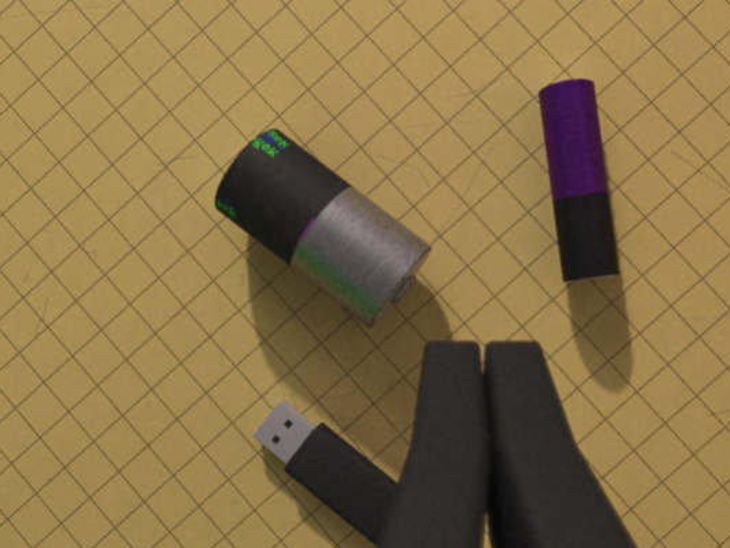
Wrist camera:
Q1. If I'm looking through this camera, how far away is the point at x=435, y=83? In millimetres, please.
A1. 204

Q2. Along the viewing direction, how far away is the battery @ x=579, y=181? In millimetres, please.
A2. 184

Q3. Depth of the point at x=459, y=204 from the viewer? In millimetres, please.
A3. 202

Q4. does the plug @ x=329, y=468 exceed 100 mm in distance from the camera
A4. Yes.

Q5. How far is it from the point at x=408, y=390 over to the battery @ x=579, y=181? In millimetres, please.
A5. 70

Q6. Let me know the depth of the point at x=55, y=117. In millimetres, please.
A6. 217

